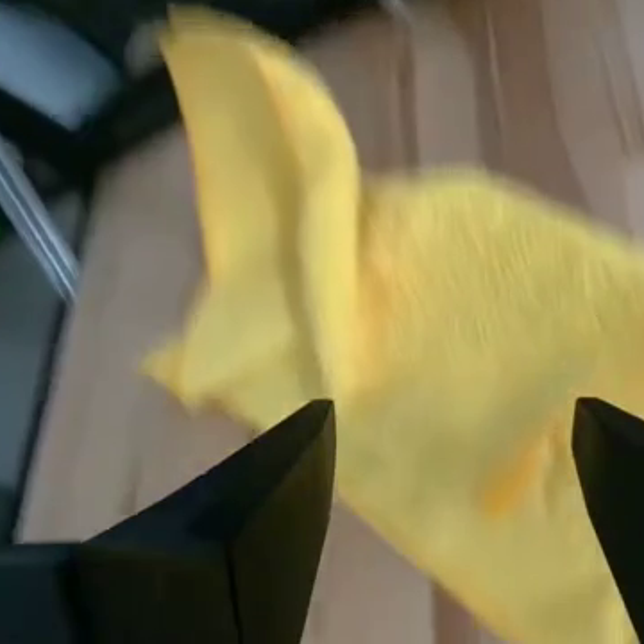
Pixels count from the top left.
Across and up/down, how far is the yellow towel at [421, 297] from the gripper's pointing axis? 0.005 meters to the left, then 0.021 meters down.
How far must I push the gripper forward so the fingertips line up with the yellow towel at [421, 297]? 0.140 meters.
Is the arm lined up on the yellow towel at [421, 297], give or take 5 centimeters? Yes.
